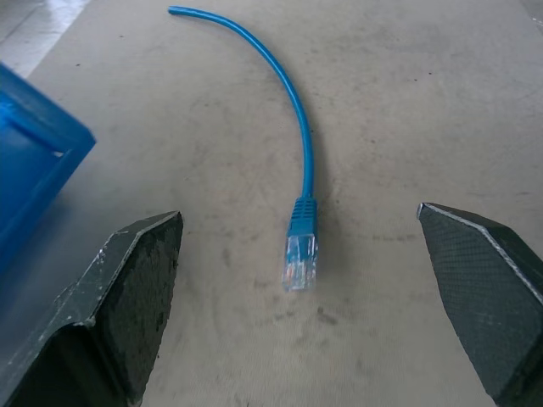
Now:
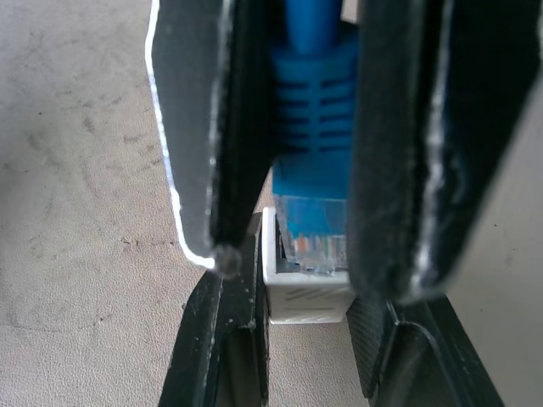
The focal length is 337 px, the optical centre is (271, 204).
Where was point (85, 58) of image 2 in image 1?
[231, 187]
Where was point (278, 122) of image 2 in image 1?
moved
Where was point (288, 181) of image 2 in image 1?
moved
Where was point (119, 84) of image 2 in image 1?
[256, 224]
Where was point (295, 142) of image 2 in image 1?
moved
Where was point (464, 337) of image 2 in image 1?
on the gripper
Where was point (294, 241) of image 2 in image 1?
moved
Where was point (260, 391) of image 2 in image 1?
on the gripper
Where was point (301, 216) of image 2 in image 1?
moved
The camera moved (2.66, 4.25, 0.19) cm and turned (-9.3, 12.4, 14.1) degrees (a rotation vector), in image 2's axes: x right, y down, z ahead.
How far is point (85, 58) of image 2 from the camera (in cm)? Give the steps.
Same point in image 1: (231, 187)
Lens distortion: small
Corrected for the turn = (231, 187) rotated by (9.3, -12.4, -14.1) degrees = (143, 150)
Parallax in y = 150 - 58 = 92 px
Pixels from centre = 150 - 204 = -54 px
Depth = (focal length * move down - pixels from centre * move ahead) / parallax = (337 * 4.25 - (-54) * 0.19) / 92 = (1432.25 - (-10.26)) / 92 = 1442.51 / 92 = 15.7 cm
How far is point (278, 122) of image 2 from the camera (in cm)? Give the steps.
Same point in image 1: it moved, so can't triangulate
Depth by eye ≈ 5.2 cm
